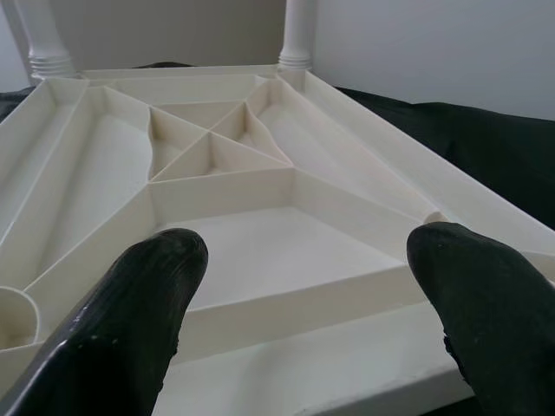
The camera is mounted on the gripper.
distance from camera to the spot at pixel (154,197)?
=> about 0.185 m
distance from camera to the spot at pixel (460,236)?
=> about 0.083 m
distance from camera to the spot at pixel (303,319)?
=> about 0.140 m
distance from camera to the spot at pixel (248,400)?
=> about 0.119 m
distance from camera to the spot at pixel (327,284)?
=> about 0.133 m
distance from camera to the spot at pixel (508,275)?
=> about 0.067 m
